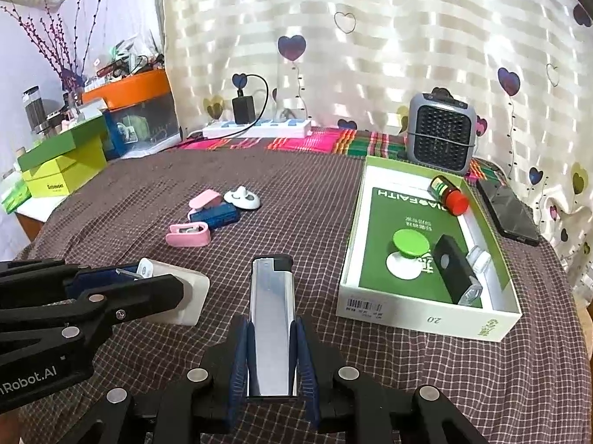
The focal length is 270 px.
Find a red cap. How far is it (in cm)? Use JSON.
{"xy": [455, 202], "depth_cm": 25.8}
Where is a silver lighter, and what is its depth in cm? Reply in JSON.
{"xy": [271, 357], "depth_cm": 10.0}
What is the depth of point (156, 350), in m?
0.178
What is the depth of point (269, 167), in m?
0.402
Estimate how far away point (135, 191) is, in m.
0.378
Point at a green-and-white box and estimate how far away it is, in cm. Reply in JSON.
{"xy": [395, 200], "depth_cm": 29.8}
